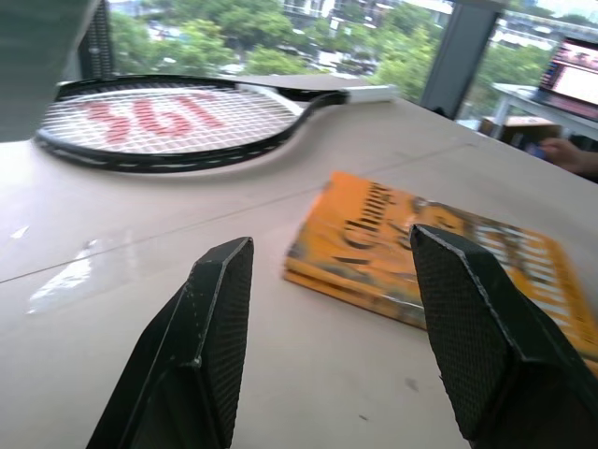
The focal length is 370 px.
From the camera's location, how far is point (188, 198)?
0.993 ft

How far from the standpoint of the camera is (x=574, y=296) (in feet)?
0.878

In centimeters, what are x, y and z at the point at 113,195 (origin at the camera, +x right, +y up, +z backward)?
(-14.6, 2.4, -28.9)

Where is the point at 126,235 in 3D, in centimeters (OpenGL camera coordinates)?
(-12.0, -0.7, -25.6)

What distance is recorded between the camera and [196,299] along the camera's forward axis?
2.70 inches

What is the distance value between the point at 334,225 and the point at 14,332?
0.665 feet

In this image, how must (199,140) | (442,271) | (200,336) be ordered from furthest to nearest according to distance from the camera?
(199,140)
(442,271)
(200,336)

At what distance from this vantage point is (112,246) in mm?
244

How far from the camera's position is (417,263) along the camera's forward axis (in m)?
0.100

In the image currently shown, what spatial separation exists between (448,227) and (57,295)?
282 mm

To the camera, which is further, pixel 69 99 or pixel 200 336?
pixel 69 99

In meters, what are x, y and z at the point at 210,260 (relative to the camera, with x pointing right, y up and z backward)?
(-0.019, -0.007, -0.078)

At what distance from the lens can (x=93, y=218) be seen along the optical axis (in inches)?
10.34

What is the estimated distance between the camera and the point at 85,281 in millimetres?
217

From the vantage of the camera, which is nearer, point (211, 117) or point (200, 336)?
point (200, 336)

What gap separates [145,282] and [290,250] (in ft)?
0.305

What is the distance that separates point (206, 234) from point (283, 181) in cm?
11.1

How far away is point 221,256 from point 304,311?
0.495ft

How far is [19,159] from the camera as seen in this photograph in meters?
0.303

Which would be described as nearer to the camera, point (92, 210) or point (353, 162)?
point (92, 210)

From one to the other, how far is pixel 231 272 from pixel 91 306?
16.4cm

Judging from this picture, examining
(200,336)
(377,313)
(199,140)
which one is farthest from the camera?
(199,140)

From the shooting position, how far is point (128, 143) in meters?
0.351
